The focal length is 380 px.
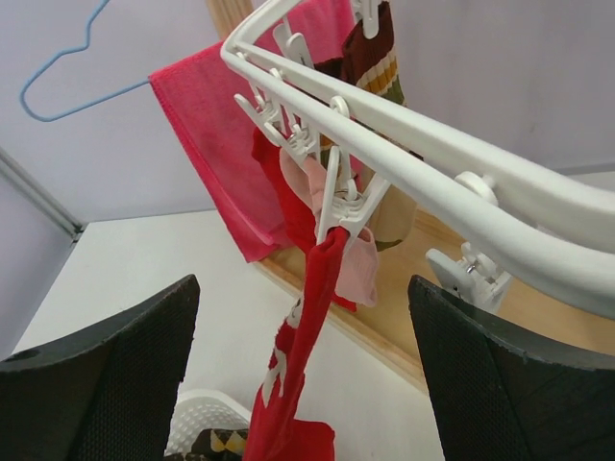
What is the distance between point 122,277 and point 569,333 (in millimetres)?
738

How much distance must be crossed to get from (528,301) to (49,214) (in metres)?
0.953

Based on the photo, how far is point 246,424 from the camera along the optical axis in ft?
1.437

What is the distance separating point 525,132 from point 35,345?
92.6 centimetres

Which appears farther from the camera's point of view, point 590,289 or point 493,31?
point 493,31

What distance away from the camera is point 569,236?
0.087 meters

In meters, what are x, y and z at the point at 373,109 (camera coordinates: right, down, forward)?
(0.025, -0.045, 0.139)

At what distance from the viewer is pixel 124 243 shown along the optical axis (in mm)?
790

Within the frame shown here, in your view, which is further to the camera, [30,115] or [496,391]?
[30,115]

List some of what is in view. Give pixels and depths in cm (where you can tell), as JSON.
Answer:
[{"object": "stretched red sock", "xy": [307, 327]}, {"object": "striped brown sock", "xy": [375, 48]}, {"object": "pale pink sock", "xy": [360, 269]}, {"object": "blue wire hanger", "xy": [58, 77]}, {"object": "red-pink towel", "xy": [211, 134], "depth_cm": 42.5}, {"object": "white clip", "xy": [341, 216]}]

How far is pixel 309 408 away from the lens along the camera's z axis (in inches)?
19.42

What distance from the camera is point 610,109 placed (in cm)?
57.0

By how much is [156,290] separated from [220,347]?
0.190 meters

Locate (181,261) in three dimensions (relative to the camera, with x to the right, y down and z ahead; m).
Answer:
(-0.238, 0.058, 0.716)

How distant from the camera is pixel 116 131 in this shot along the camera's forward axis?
674 millimetres

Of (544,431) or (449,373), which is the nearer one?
(544,431)

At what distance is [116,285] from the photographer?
28.17 inches

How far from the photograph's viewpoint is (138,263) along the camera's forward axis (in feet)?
2.427
